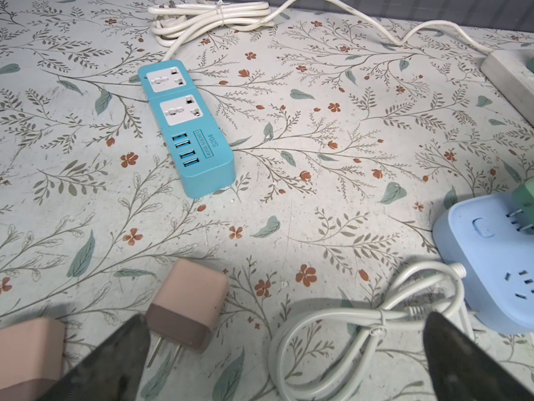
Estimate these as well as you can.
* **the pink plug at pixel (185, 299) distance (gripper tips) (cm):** 11.2
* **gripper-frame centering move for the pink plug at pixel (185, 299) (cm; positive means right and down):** -6.4, 6.4
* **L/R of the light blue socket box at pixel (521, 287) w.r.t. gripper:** right
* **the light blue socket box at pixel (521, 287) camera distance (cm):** 20.5
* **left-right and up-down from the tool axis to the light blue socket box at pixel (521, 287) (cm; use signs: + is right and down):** 17.8, 7.7
